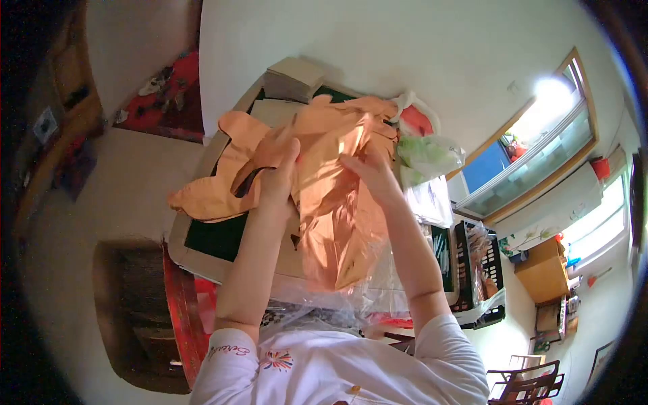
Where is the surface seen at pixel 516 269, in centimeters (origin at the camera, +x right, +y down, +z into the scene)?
(301.3, 110.1, 216.5)

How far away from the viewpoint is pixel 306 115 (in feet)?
1.107

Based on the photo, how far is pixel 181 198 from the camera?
0.422m

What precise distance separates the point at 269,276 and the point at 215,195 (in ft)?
0.941

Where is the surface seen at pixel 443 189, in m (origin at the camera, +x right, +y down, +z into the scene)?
(0.513, -0.052, 0.830)

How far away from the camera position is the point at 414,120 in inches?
36.00

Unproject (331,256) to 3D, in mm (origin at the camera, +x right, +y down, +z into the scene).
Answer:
(4, 102, 373)

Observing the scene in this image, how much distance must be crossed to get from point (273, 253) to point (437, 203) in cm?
67.0

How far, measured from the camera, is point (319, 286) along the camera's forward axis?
0.381 metres

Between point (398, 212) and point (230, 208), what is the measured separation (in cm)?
37.9

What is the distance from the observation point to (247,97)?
2.193ft

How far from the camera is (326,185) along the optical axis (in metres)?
0.323

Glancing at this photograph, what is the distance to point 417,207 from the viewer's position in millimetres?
680

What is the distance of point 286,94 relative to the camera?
71.0cm

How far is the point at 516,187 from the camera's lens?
1.448m
